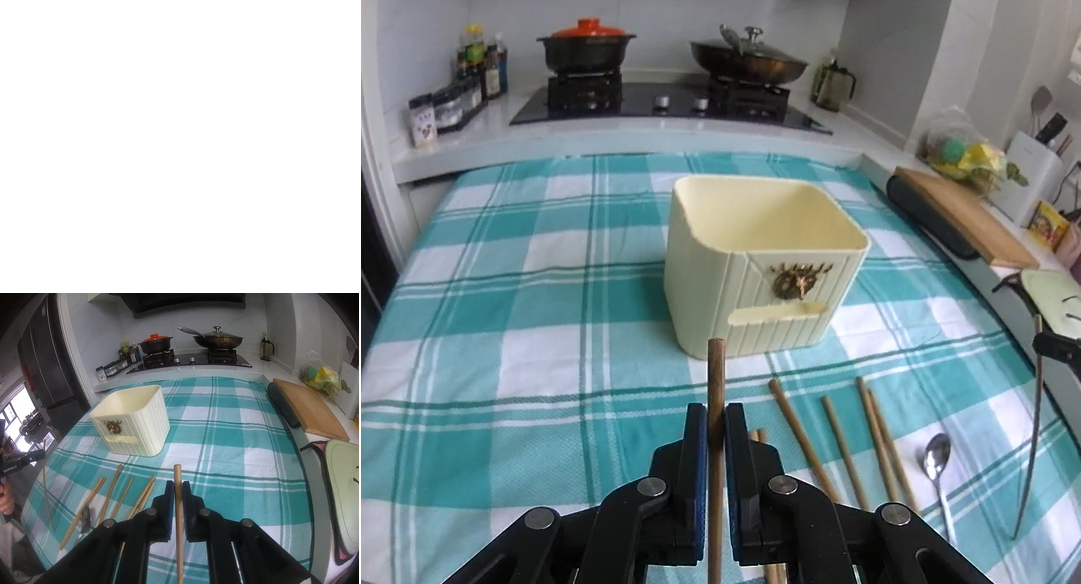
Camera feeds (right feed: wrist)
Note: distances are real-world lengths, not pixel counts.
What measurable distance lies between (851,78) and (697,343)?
1.14m

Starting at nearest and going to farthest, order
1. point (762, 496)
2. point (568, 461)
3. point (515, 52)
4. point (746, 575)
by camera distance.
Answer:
point (762, 496)
point (746, 575)
point (568, 461)
point (515, 52)

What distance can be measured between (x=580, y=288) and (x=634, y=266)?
0.07 metres

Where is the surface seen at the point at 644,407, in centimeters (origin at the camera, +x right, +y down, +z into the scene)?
(-6.3, 9.4, 28.4)

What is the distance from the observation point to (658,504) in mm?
64

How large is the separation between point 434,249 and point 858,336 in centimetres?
55.6

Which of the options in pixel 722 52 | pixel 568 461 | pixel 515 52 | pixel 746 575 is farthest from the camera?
pixel 515 52

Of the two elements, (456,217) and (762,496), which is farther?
(456,217)

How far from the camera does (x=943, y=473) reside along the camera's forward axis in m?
0.27

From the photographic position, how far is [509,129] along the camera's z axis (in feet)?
1.92

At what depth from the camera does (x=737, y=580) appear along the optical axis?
0.19 metres

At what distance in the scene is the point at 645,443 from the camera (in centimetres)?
26.0

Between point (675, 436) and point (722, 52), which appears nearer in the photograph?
point (675, 436)

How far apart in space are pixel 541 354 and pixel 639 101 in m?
0.69

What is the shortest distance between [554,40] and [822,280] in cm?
80.8

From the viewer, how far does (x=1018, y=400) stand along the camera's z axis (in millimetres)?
352

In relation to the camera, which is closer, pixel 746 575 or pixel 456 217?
pixel 746 575

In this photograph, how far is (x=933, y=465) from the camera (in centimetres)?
27.0

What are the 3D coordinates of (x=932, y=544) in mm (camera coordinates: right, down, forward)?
(39, 45, 46)

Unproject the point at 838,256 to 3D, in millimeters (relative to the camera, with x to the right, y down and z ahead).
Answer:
(95, -29, 282)

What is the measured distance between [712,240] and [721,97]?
0.66m

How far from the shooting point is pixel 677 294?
0.33m

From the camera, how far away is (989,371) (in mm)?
383
